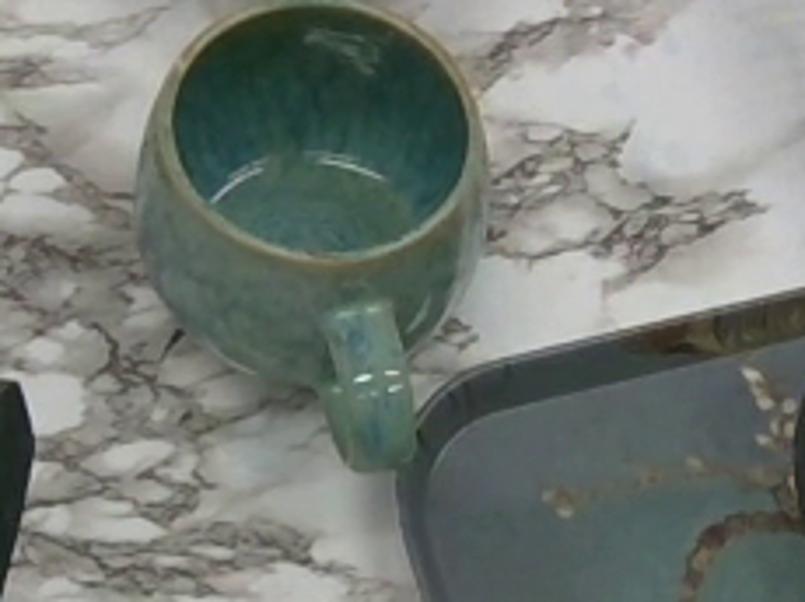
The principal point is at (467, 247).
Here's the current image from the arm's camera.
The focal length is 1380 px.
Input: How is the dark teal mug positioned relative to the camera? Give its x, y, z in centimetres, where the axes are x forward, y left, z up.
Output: [45.8, 5.2, 2.4]
